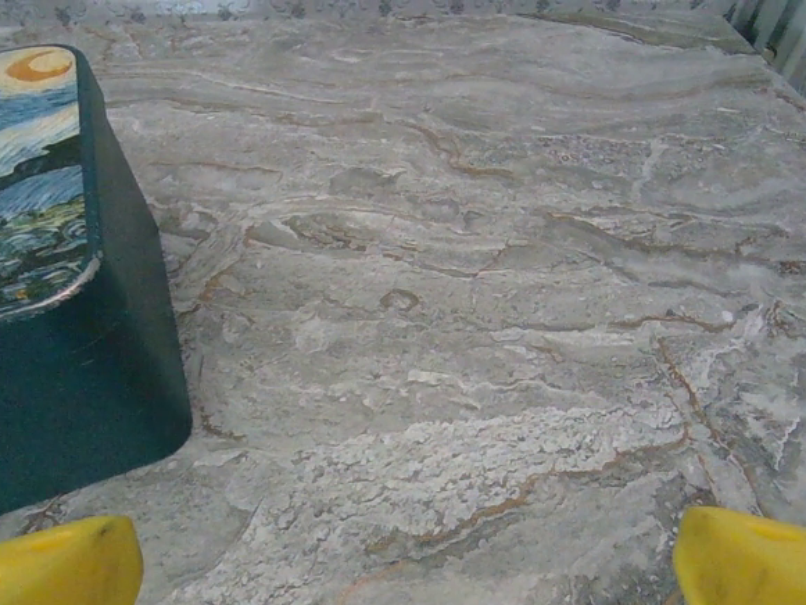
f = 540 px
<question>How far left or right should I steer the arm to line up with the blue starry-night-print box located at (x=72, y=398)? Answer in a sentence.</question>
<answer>To be in line with the blue starry-night-print box, the fingertips should slide 8.2 centimeters to the left.</answer>
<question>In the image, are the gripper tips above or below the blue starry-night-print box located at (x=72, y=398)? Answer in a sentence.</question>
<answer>The gripper tips appear below the blue starry-night-print box located at (x=72, y=398) in the image.</answer>
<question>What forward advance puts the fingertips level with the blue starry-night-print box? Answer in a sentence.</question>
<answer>The approach-axis offset between the TCP and the blue starry-night-print box is 4.4 centimeters.</answer>
